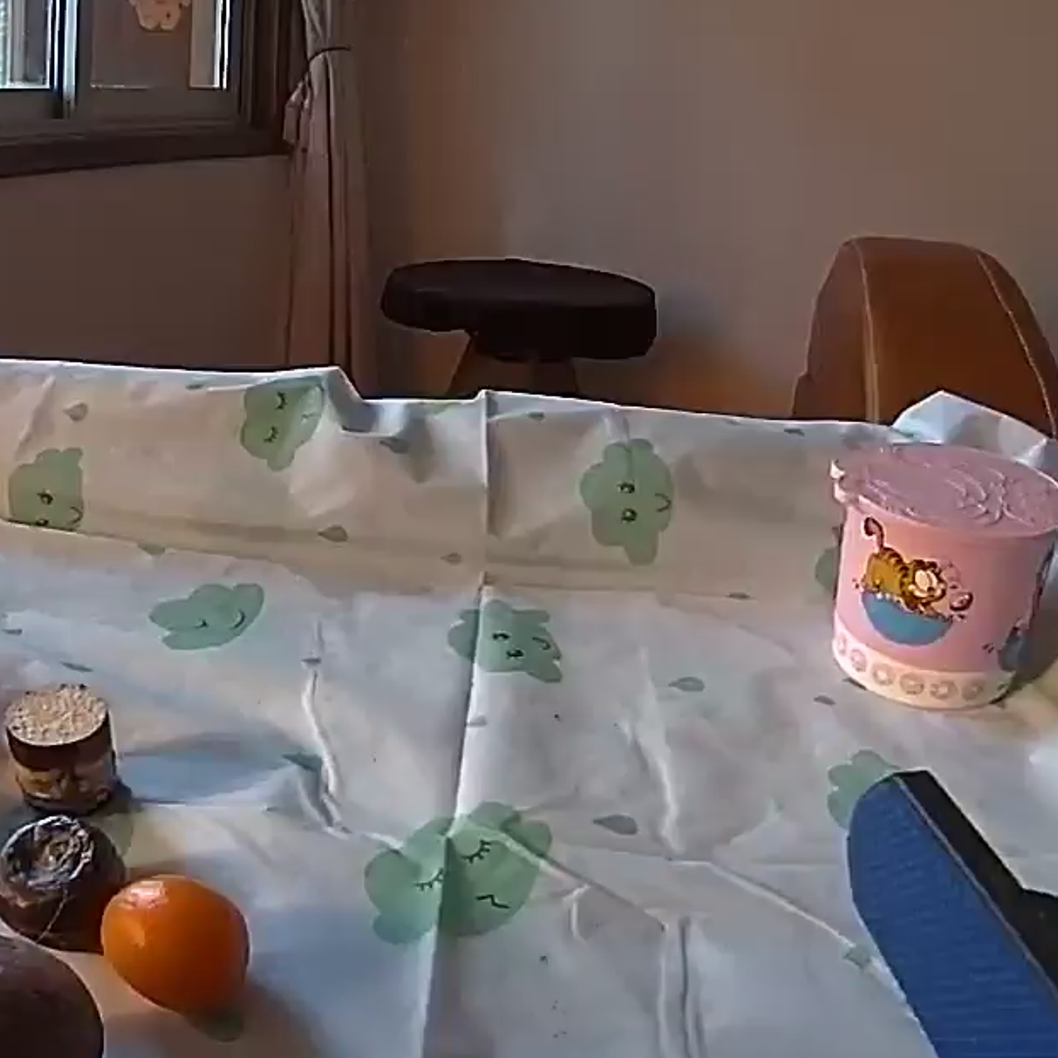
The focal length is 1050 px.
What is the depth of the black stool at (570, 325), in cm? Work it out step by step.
Physical size ≈ 51.9 cm
Edges: (412, 328), (657, 324)
Size in pixels = √((657 − 412)² + (328 − 324)²) = 245 px
Depth = focal length × physical size ÷ size in pixels = 1050 × 51.9 ÷ 245 = 222.4 cm
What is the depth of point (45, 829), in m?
0.262
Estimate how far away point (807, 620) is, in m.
0.444
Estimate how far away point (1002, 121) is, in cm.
204.7
